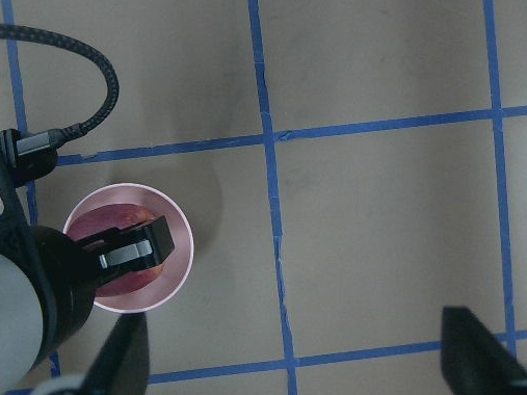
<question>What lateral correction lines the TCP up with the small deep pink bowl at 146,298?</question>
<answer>Left by 118 mm</answer>
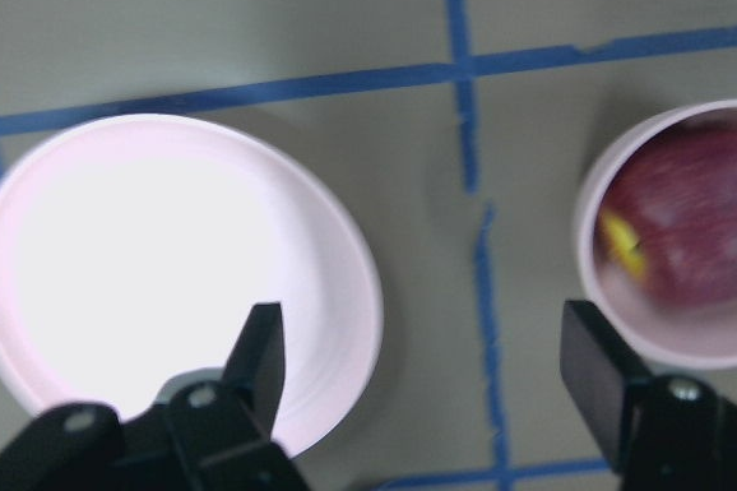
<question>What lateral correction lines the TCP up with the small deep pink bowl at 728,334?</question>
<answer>Right by 145 mm</answer>
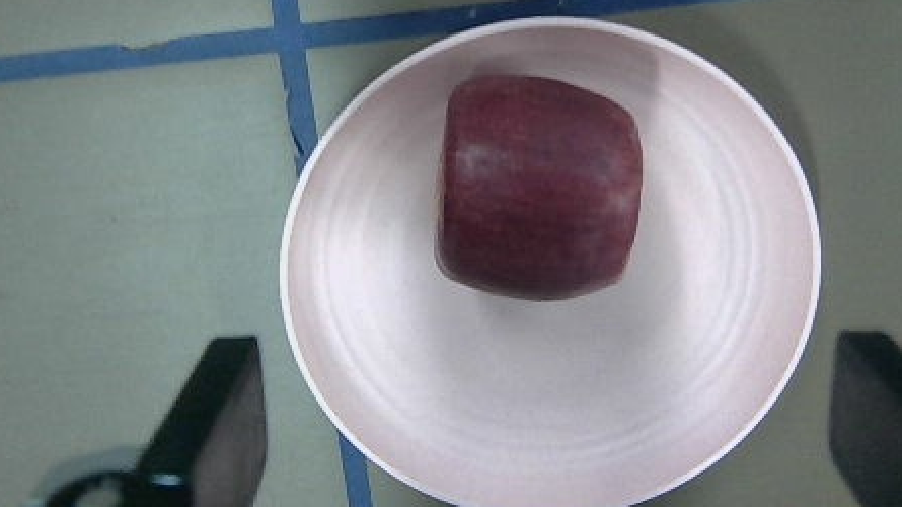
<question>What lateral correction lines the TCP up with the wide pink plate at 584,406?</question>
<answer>Right by 28 mm</answer>
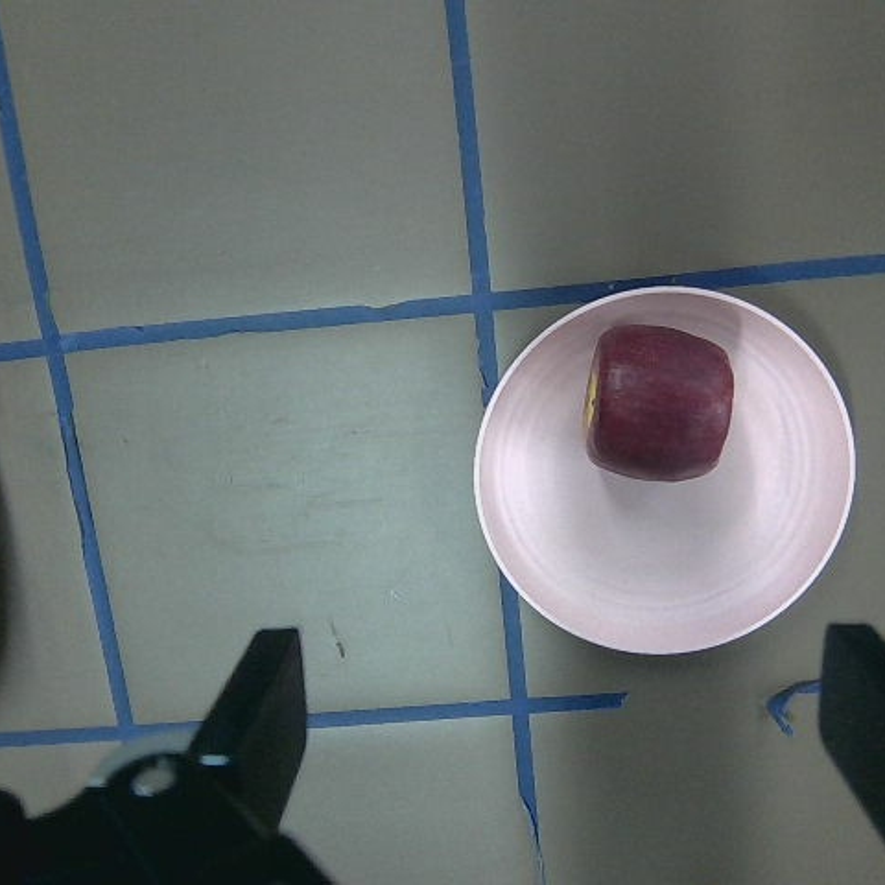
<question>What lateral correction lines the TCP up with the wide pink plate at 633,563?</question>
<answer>Right by 57 mm</answer>
